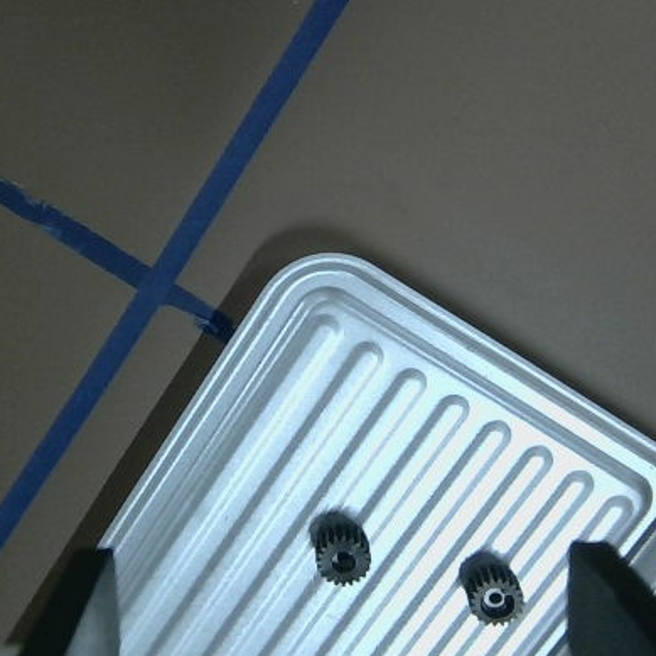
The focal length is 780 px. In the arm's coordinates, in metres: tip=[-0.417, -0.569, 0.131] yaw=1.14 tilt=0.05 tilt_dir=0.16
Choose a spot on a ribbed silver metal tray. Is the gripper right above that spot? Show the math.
Ribbed silver metal tray: at (353, 398)
Where the gripper would land: (301, 377)
Gap right in the image ≈ 0.020 m
Gap up in the image ≈ -0.008 m
Image right, in the arm's axes = (cos(yaw), sin(yaw)) = (cos(1.14), sin(1.14)) = (0.418, 0.909)
Image up, in the arm's axes = (-sin(yaw), cos(yaw)) = (-0.909, 0.418)
Move = gap right × image right + gap up × image up = 0.020 × (0.418, 0.909) + (-0.008) × (-0.909, 0.418) = (0.016, 0.015) m
New position = tip + move = (-0.417, -0.569) + (0.016, 0.015) = (-0.401, -0.554) m
Length of the move = √(0.016² + 0.015²) = 0.022 m
Lined up (within 0.02 m)? 0.022 ≥ 0.02, so no
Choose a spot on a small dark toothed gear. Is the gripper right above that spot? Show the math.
Small dark toothed gear: at (341, 547)
Where the gripper would land: (301, 377)
Gap right in the image ≈ 0.014 m
Gap up in the image ≈ -0.067 m
Image right, in the arm's axes = (cos(yaw), sin(yaw)) = (cos(1.14), sin(1.14)) = (0.418, 0.909)
Image up, in the arm's axes = (-sin(yaw), cos(yaw)) = (-0.909, 0.418)
Move = gap right × image right + gap up × image up = 0.014 × (0.418, 0.909) + (-0.067) × (-0.909, 0.418) = (0.067, -0.015) m
New position = tip + move = (-0.417, -0.569) + (0.067, -0.015) = (-0.350, -0.584) m
Length of the move = √(0.067² + (-0.015)²) = 0.069 m
Lined up (within 0.02 m)? 0.069 ≥ 0.02, so no
